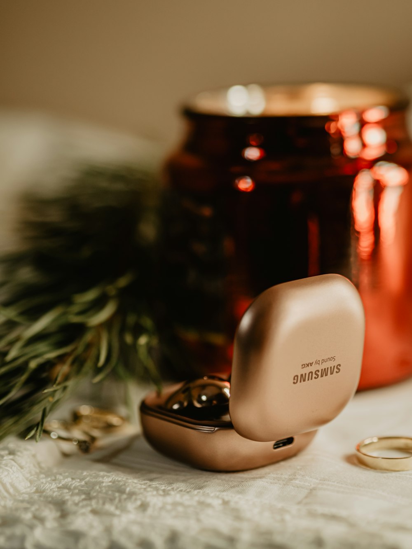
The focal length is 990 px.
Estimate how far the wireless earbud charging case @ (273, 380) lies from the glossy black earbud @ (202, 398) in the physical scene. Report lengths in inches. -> 1.3 inches
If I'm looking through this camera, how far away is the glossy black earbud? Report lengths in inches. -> 12.9 inches
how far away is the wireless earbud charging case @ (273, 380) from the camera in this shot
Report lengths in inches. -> 12.0 inches
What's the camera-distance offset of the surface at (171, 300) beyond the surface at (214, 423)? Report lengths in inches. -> 3.9 inches
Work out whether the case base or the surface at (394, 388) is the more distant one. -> the surface at (394, 388)
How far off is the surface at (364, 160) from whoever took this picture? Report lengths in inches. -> 15.3 inches
